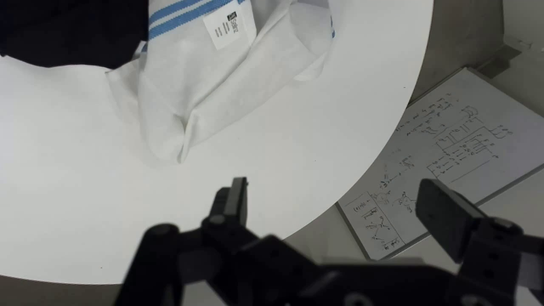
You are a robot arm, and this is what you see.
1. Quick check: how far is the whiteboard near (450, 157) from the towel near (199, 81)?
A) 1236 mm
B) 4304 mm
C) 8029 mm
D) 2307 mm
A
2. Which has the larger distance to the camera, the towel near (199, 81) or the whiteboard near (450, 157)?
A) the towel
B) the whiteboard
B
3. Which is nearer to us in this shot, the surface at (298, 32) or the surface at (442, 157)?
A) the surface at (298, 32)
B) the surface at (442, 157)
A
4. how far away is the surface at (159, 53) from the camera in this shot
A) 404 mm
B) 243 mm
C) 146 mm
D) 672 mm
A
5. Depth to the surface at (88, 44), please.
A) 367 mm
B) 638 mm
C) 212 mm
A
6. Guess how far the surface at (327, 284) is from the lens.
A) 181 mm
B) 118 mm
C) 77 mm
C
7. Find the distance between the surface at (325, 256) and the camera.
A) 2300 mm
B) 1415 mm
B
